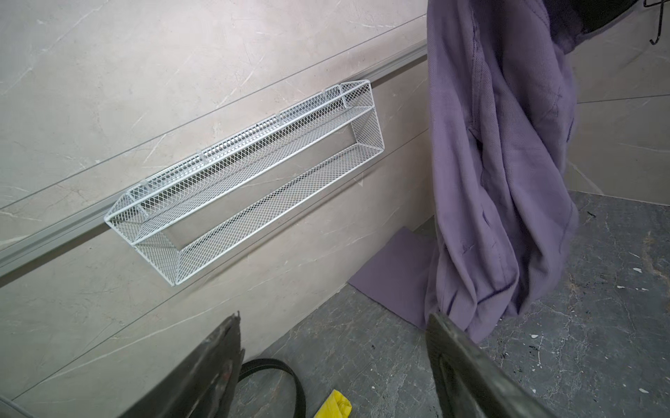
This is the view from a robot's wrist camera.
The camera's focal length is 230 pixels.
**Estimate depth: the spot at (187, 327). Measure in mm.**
About 487 mm.

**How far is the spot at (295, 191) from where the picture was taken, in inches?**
18.0 in or so.

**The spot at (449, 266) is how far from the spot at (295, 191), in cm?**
The distance is about 29.2 cm.

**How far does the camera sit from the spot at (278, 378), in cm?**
It's about 47.9 cm away.

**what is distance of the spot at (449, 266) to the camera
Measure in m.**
Estimated at 0.350 m.

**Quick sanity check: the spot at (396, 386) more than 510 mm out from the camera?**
no

